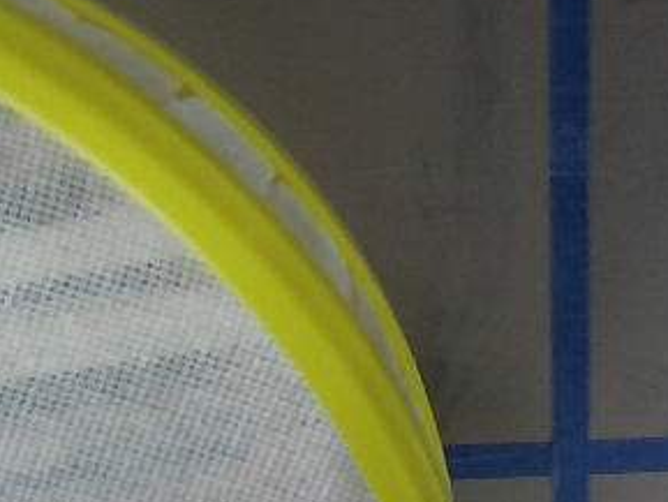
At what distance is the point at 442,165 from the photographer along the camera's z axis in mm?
255

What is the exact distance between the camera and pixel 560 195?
0.840 ft

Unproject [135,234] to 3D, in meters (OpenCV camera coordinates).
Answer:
(-0.028, -0.002, 0.151)

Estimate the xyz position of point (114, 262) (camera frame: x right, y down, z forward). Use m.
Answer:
(-0.031, 0.002, 0.152)

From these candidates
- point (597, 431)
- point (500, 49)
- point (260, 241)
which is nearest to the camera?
point (260, 241)

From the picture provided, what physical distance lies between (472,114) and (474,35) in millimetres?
18

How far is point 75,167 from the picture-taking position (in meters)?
0.15

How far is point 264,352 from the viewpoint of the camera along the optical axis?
152 mm

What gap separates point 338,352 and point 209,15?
0.477 ft

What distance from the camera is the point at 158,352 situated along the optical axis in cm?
15.5

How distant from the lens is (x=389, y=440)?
4.86 inches

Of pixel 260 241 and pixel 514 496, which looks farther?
pixel 514 496

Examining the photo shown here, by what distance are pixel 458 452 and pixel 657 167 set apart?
0.09 meters

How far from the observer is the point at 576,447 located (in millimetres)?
270

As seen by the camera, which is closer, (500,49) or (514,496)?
(500,49)

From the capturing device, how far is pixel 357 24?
0.25 metres

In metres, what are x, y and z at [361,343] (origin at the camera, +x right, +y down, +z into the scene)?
(0.003, 0.011, 0.123)

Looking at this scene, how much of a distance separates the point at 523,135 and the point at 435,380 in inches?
2.54

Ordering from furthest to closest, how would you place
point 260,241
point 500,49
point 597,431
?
point 597,431
point 500,49
point 260,241

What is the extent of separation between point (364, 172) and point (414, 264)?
2.6 cm

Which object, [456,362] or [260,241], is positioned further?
[456,362]

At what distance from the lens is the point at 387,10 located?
24.7 cm

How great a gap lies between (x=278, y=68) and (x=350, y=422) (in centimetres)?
14.2
